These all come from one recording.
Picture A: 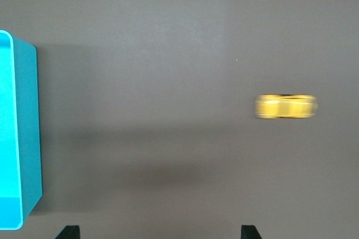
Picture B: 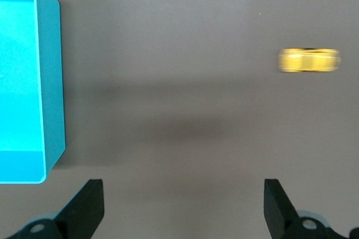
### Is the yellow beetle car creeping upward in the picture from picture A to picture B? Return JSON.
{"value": "yes"}

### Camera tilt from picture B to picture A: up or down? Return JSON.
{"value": "up"}

